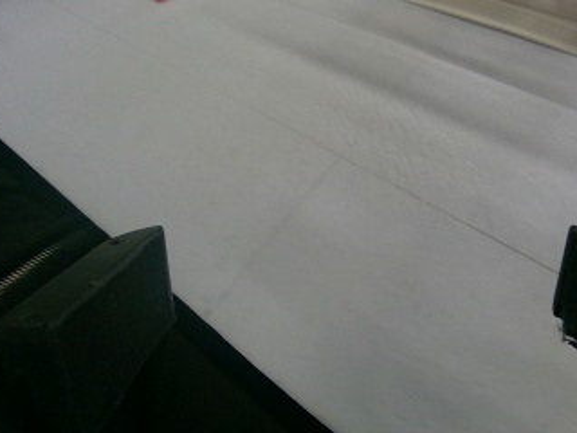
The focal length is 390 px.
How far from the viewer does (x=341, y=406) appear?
6.29 inches

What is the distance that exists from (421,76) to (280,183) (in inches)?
4.25

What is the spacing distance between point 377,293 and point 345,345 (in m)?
0.03

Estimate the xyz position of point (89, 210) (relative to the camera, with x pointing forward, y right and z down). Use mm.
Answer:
(239, -115, -4)

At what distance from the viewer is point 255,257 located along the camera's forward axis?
200 mm

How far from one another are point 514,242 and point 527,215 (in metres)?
0.02

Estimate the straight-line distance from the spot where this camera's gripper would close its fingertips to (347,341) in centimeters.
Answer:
7.8

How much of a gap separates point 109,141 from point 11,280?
97mm

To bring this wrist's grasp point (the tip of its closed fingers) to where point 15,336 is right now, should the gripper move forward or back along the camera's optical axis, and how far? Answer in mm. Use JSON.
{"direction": "back", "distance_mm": 54}

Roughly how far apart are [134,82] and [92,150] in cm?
5.9

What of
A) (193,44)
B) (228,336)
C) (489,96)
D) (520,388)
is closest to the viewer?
(520,388)

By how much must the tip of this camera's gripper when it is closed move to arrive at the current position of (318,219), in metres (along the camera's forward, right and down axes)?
(0.090, -0.004, -0.005)

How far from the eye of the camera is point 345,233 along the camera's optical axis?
7.64 inches

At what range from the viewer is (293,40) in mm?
268

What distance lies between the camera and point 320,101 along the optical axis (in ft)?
0.78

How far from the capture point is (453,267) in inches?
6.86

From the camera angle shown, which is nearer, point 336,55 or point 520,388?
point 520,388

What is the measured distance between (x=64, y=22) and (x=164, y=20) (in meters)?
0.09

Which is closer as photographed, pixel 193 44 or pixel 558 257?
pixel 558 257

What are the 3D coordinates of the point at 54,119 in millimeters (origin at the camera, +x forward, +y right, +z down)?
(281, -158, -66)

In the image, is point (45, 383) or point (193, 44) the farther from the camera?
point (193, 44)

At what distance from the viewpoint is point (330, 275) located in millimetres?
186

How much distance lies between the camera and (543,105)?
0.20 metres

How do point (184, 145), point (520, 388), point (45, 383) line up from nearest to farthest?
point (45, 383), point (520, 388), point (184, 145)

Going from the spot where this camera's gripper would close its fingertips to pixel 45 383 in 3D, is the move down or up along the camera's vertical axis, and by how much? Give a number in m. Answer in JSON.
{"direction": "down", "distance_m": 0.017}

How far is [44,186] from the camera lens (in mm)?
254

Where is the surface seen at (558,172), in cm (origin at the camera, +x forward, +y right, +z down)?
(18.4, 13.6, -2.2)
